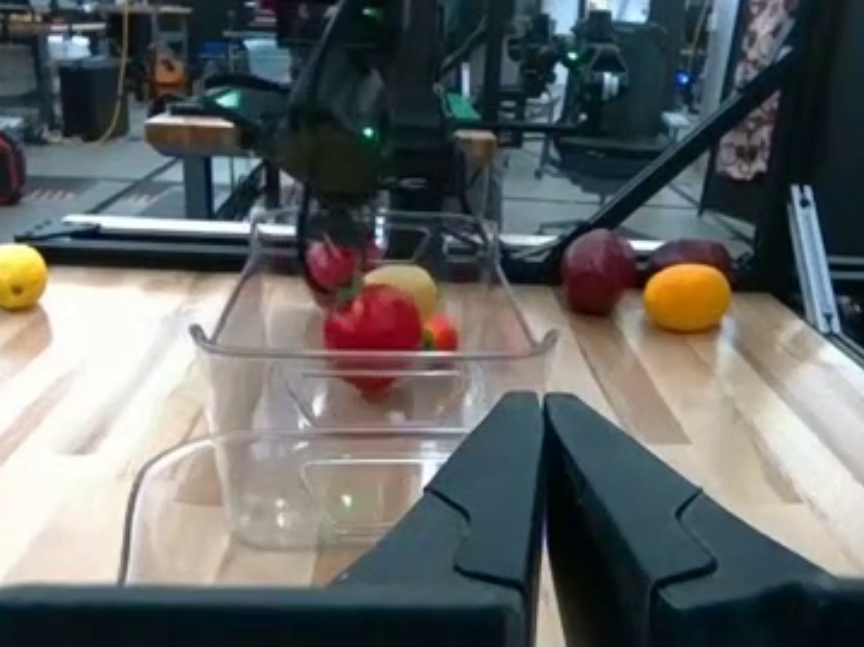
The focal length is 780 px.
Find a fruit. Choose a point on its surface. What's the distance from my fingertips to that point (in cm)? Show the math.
Where the fingertips would meet: pixel (549, 435), depth ≈ 11.0 cm
Fruit: pixel (689, 292), depth ≈ 65.7 cm
Ahead = object depth - fingertip depth = 65.7 - 11.0 = 54.7 cm
Right of the fingertips ≈ 16.9 cm
Down from the fingertips ≈ -2.5 cm
Straight-line distance = sqrt(ahead^2 + right^2 + down^2) = sqrt(54.7^2 + 16.9^2 + (-2.5)^2) = 57.3 cm
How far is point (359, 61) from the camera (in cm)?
49.0
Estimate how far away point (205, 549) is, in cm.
37.1
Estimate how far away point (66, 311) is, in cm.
63.1
